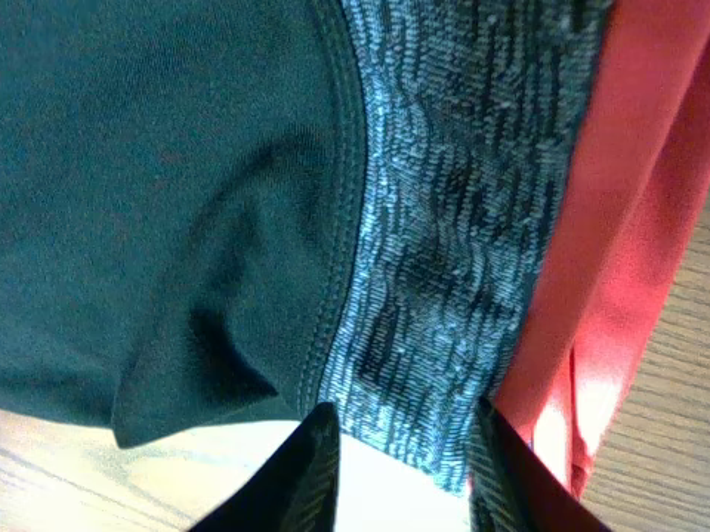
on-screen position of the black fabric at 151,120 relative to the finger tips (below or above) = Above.
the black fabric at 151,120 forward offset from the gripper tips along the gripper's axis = 5.4 centimetres.
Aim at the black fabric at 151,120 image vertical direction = Up.
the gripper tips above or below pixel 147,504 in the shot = Above.
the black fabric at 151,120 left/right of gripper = Left.
